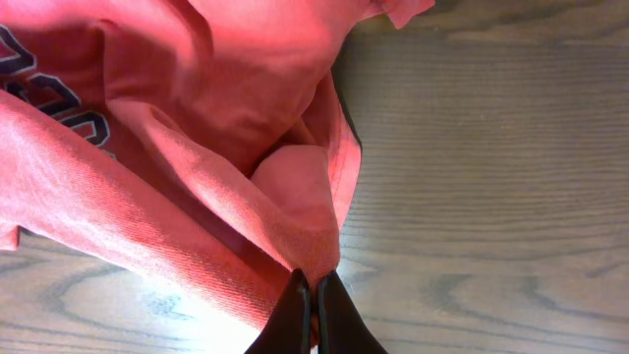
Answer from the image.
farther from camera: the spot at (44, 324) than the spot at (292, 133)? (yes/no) yes
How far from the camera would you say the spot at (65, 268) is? roughly 10.4 inches
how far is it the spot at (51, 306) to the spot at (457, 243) roughly 13.8 inches
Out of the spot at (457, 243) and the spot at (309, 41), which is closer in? the spot at (309, 41)
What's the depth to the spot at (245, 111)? roughly 8.2 inches
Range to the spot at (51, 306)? roughly 10.8 inches
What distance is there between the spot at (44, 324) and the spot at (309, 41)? roughly 13.0 inches
